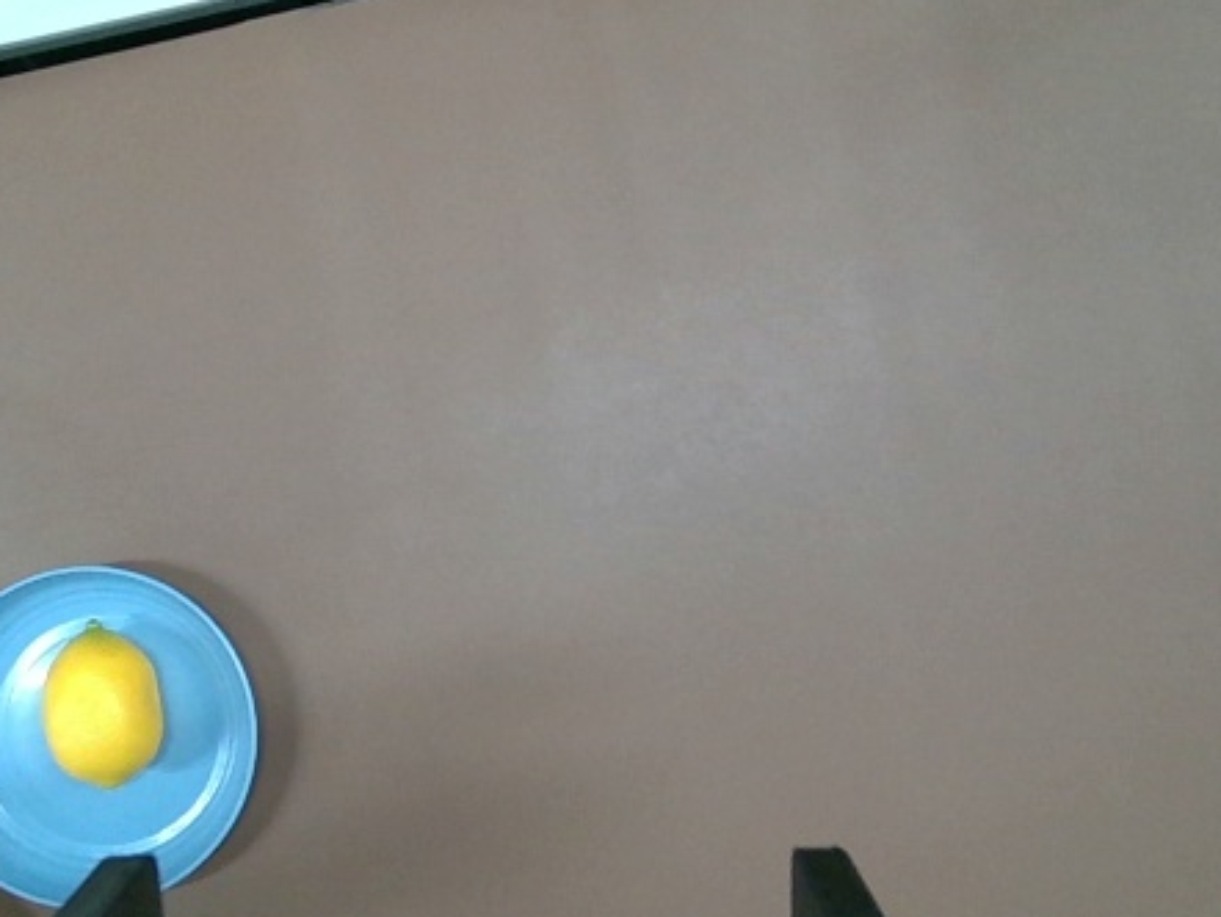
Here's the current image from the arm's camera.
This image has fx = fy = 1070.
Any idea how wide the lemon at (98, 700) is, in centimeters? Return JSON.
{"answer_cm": 6.2}
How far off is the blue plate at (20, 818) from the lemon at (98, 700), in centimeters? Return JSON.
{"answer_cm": 11.8}
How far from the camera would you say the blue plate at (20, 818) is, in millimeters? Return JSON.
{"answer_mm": 630}
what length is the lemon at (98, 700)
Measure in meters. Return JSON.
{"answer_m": 0.087}
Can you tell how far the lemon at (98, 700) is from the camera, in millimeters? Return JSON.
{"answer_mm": 580}
